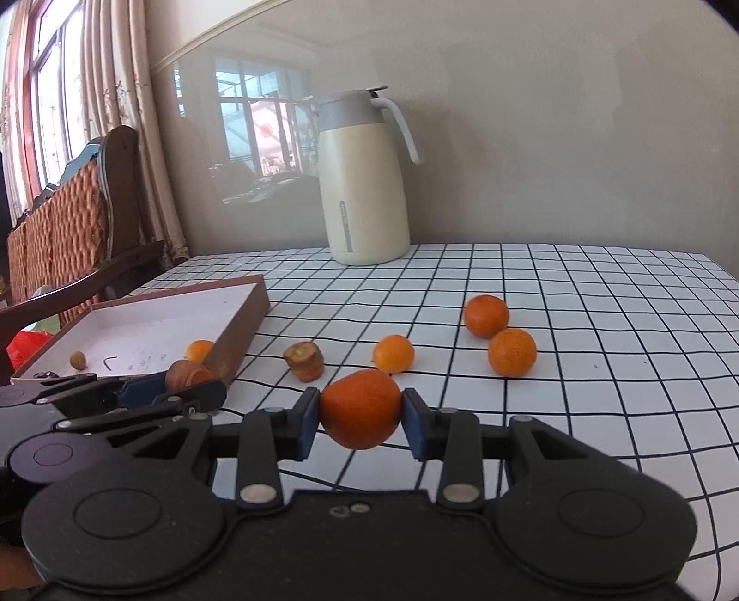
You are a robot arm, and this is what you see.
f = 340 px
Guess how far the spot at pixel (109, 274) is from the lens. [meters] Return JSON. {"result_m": 0.620}
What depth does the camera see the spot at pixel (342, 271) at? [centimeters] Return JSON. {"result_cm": 52.7}
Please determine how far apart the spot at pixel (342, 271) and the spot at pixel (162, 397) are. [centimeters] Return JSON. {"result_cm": 39.2}
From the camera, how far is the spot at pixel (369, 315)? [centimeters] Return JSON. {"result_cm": 38.4}
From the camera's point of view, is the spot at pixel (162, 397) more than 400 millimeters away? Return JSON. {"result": false}
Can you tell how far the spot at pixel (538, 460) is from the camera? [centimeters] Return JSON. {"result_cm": 6.5}
